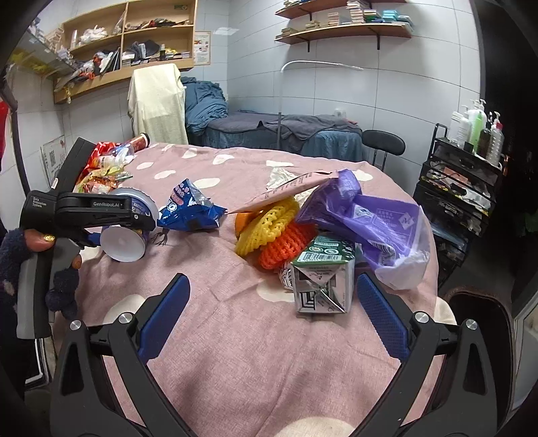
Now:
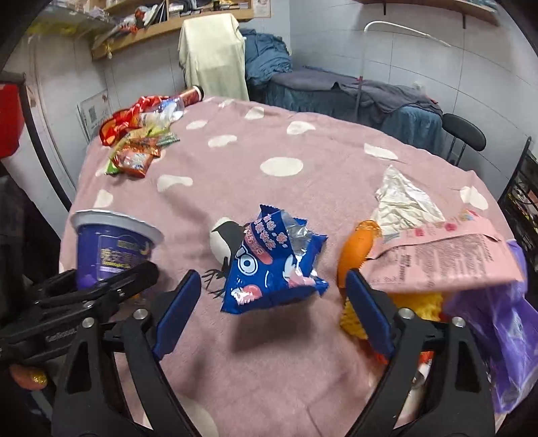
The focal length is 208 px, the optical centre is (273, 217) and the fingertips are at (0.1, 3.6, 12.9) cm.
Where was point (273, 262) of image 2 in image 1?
[184, 203]
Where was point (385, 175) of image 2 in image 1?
[272, 172]
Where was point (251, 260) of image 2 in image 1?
[173, 205]
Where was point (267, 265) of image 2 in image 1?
[181, 205]
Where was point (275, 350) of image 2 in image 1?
[191, 262]
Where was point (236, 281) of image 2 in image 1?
[166, 216]
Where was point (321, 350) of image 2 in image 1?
[218, 257]
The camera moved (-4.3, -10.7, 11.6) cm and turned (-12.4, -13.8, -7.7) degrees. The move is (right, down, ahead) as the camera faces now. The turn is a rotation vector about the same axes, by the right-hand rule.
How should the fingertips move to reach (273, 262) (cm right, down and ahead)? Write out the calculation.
Same point in image 1: (184, 203)
Lens distortion: small
With the camera's turn undone = (184, 203) rotated by (12.4, 13.8, 7.7) degrees = (242, 151)
Disparity in y = 151 - 262 = -111 px
Pixels from centre = 151 - 217 = -66 px
Depth = (focal length × move down - pixels from centre × move ahead) / disparity = (208 × (-10.7) - (-66) × 11.6) / (-111) = (-2225.6 - (-765.6)) / (-111) = -1460 / (-111) = 13.2 cm
Right of the camera = (x - centre x) × depth / focal length = (273 - 273) × 13.2 / 208 = 0.0 cm
Down from the camera = (y - centre y) × depth / focal length = (262 - 217) × 13.2 / 208 = 2.9 cm
Offset = (right, down, depth) - fingertips = (0.0, 2.9, 13.2) - (0.1, 3.6, 12.9) = (-0.1, -0.7, 0.3) cm
Between the fingers? yes
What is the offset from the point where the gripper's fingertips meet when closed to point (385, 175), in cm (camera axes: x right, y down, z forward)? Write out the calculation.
Same point in image 1: (272, 172)
Lens distortion: too large to triangulate
Depth by eye ≈ 24.9 cm
Right of the camera ≈ 15.3 cm
Down from the camera ≈ -5.7 cm
Offset = (right, down, depth) - fingertips = (15.3, -5.7, 24.9) - (0.1, 3.6, 12.9) = (15.2, -9.3, 12.0) cm
Between the fingers? no
